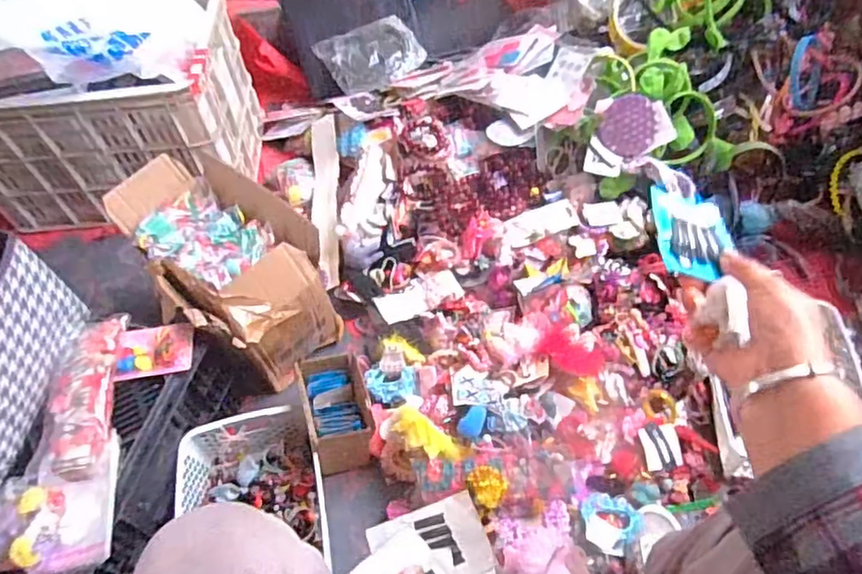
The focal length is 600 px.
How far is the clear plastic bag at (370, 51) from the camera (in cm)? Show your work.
Opposite edges: (328, 74), (418, 39)
Physical span ≈ 20.9 cm
Span in the image = √((418 − 328)² + (74 − 39)²) = 97 px
Distance = focal length × physical span / span in the image = 600 × 20.9 / 97 = 129.3 cm
